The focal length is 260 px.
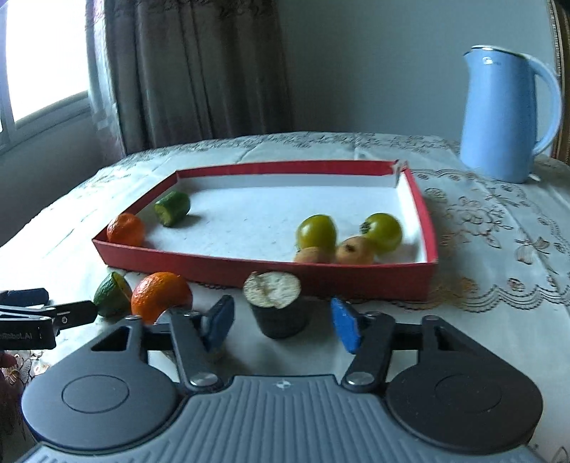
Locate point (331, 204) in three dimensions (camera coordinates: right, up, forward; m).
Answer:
(0.054, 0.037, 0.290)

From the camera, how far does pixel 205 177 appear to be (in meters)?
0.362

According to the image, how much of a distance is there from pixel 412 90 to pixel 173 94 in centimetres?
91.7

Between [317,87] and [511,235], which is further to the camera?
[317,87]

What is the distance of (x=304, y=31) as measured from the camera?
0.972 metres

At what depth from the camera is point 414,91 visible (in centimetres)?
86.9

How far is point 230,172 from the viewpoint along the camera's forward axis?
1.152ft

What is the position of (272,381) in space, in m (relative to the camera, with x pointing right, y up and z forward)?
(-0.002, -0.034, 0.057)

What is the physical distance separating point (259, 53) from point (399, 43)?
2.094 ft

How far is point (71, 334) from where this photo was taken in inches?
6.42

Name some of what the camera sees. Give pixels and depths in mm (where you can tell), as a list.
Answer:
- blue kettle (502, 118)
- red box (249, 264): 173 mm

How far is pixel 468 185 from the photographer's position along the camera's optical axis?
31.2 centimetres

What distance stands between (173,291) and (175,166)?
0.413 metres

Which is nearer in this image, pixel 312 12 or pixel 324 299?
pixel 324 299

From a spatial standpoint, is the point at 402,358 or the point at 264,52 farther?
the point at 264,52

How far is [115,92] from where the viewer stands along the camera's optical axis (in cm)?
63.3

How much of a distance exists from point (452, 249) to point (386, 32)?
105.9cm

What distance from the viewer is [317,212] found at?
11.04 inches
